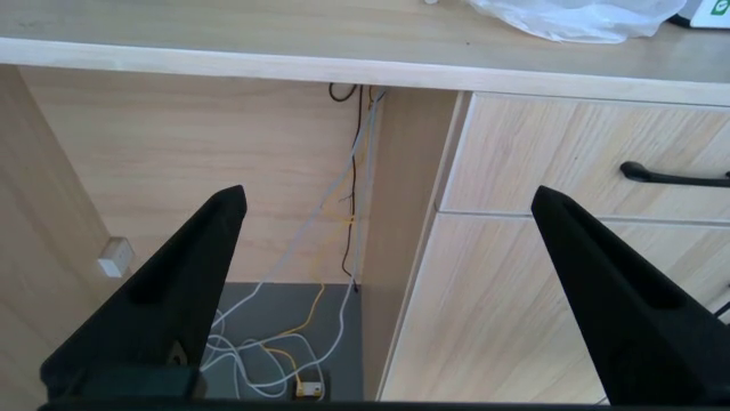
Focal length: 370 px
From the spot at pixel 447,315, how far is the spot at pixel 102,67 (centimetres)?
Answer:
45.4cm
Based on this photo, what's the distance between the spot at pixel 509,335 and the spot at pixel 537,249 (centimetres)?
Answer:
19.1cm
How far from the camera would you say the spot at pixel 570,252 is (centimetres)?
Answer:
11.0cm
distance camera the spot at pixel 54,134
Answer in centimetres.
Answer:
83.8cm
Depth to the spot at pixel 102,67, please. Answer in centimetres.
Answer:
26.6cm
Please determine how far apart the spot at pixel 570,252 and the spot at pixel 54,134 are. Answer in centimetres.
Answer:
105.5cm
Along the viewing direction, how far away is the spot at pixel 103,125 (centimetres)?
Answer:
82.9cm
